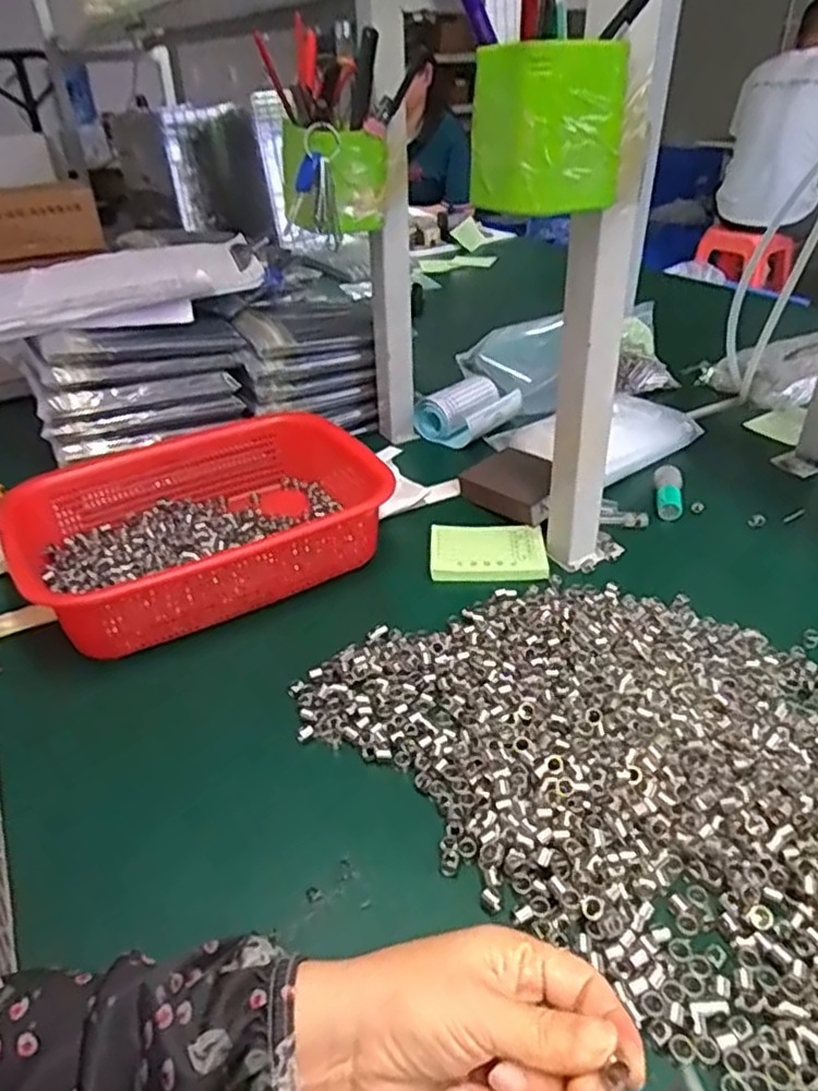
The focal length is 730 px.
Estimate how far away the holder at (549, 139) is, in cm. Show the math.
Edges: (549, 41), (549, 217)
Real span: about 10.1 cm
Span in pixels = 217 - 41 = 176 px
Distance from the camera = focal length * real span / span in pixels = 730 * 10.1 / 176 = 41.9 cm
